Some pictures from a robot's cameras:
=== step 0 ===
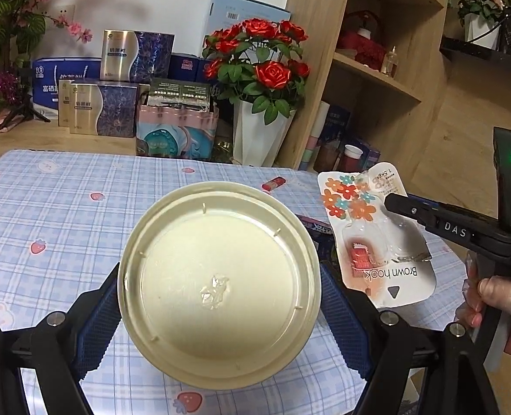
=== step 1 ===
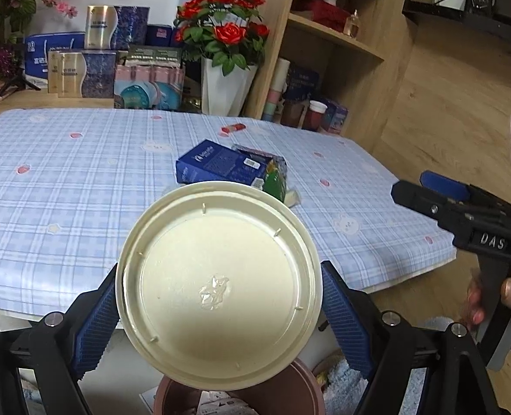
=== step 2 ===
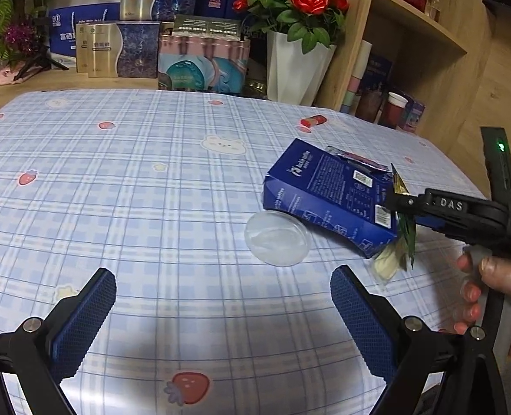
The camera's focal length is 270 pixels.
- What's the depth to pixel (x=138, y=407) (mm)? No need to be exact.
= 126
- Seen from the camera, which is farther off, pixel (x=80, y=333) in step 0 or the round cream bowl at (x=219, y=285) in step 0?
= round cream bowl at (x=219, y=285) in step 0
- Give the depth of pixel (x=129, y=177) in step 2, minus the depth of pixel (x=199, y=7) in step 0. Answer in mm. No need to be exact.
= -439
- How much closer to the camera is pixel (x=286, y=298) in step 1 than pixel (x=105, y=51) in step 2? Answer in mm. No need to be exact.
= 439
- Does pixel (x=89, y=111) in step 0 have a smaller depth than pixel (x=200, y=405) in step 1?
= no
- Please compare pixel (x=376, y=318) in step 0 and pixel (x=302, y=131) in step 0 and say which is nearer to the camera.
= pixel (x=376, y=318) in step 0
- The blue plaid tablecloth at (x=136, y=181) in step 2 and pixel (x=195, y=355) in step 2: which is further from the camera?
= blue plaid tablecloth at (x=136, y=181) in step 2
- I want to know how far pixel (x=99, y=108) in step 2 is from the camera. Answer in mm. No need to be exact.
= 402
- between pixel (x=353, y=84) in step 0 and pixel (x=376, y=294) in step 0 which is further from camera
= pixel (x=353, y=84) in step 0
